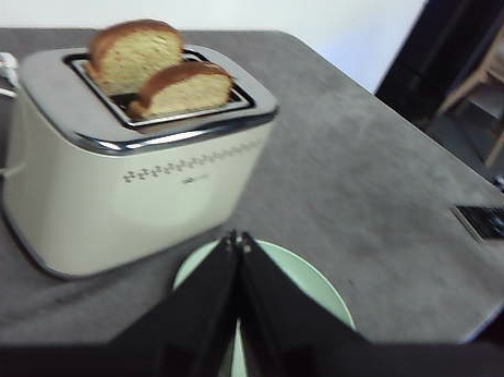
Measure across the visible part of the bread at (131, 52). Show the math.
Actual span ≈ 9.3 cm
Opposite edges: (93, 78), (171, 26)
Span in pixels = √((171 - 93)² + (78 - 26)²) = 94 px
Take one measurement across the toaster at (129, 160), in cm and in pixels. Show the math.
Actual span ≈ 25.0 cm
Opposite edges: (7, 164), (257, 157)
Span in pixels = √((257 - 7)² + (164 - 157)²) = 250 px
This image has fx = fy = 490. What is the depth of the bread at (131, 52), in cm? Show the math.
Distance from the camera = focal length × actual span / span in pixels = 490 × 9.3 / 94 = 48.5 cm
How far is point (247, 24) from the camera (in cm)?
119.7
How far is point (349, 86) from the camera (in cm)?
113.0
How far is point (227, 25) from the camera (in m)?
1.160
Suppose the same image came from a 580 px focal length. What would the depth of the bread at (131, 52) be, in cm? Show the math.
Distance from the camera = focal length × actual span / span in pixels = 580 × 9.3 / 94 = 57.4 cm
